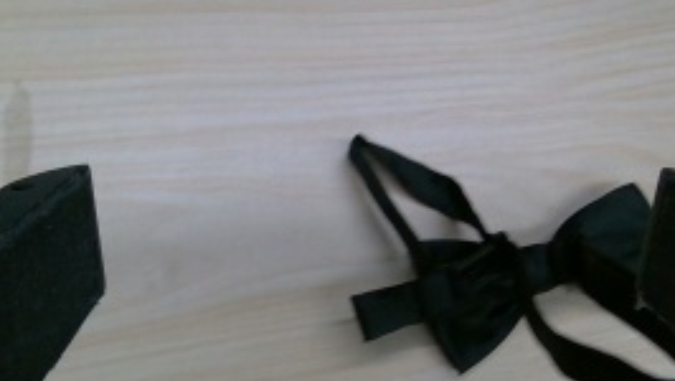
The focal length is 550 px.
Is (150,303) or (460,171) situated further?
(460,171)

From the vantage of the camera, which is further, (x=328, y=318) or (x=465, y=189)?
(x=465, y=189)

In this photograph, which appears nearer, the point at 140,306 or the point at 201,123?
the point at 140,306

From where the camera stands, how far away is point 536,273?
0.20 m

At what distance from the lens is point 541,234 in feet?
0.73

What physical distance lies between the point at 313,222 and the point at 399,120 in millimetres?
57

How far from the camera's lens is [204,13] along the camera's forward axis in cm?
23.6

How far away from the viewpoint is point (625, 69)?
0.833 feet

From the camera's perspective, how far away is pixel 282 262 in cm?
20.7

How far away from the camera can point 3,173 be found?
20.5cm

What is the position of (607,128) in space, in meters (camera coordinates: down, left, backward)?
(-0.027, -0.119, -0.243)

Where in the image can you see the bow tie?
[506, 285]

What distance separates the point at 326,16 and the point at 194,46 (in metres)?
0.06

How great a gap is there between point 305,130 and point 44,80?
0.350ft

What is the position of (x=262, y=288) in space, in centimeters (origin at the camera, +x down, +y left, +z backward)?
(3.6, 2.8, -20.3)

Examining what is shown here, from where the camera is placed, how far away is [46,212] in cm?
7.7

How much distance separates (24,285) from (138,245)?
0.14 metres

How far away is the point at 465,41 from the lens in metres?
0.25
